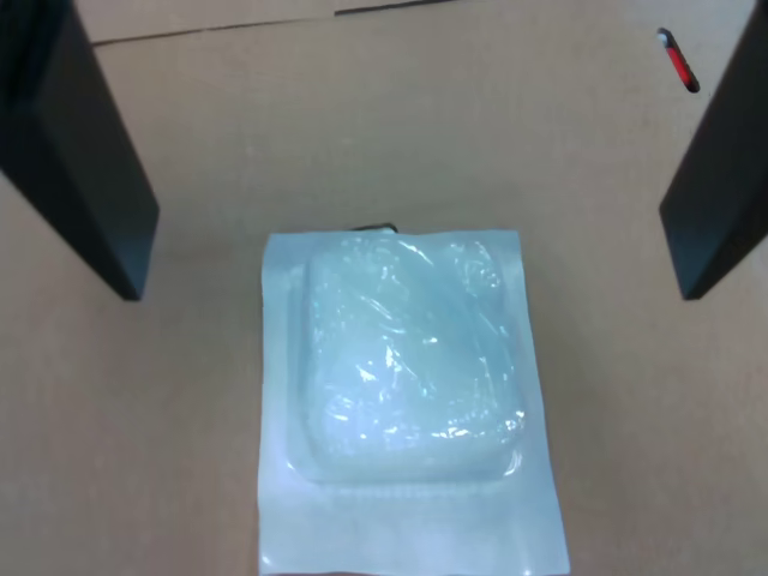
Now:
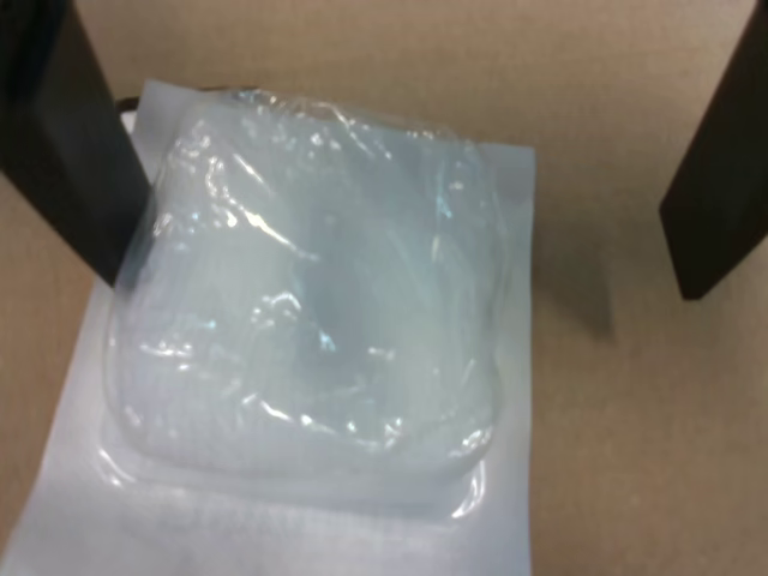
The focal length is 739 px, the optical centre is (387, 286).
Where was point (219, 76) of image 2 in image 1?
[370, 217]
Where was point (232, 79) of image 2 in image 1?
[378, 219]
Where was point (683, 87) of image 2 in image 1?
hidden
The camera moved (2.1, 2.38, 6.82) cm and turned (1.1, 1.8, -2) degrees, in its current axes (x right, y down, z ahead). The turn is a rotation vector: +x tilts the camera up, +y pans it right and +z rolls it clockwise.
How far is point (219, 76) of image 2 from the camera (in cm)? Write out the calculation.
Same point in image 1: (370, 217)
Lens distortion: small
Corrected for the turn = (370, 217) rotated by (-1.1, -1.8, 2) degrees = (349, 230)
Shift in y = 230 - 76 = 154 px
Pixels from centre = 230 - 286 = -56 px
Depth = (focal length * move down - pixels from centre * move ahead) / shift = (739 * 2.38 - (-56) * 6.82) / 154 = (1758.82 - (-381.92)) / 154 = 2140.74 / 154 = 13.9 cm
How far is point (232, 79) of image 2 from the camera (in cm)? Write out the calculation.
Same point in image 1: (378, 219)
Lens distortion: small
Corrected for the turn = (378, 219) rotated by (-1.1, -1.8, 2) degrees = (357, 233)
Shift in y = 233 - 79 = 154 px
Pixels from centre = 233 - 286 = -53 px
Depth = (focal length * move down - pixels from centre * move ahead) / shift = (739 * 2.38 - (-53) * 6.82) / 154 = (1758.82 - (-361.46)) / 154 = 2120.28 / 154 = 13.8 cm
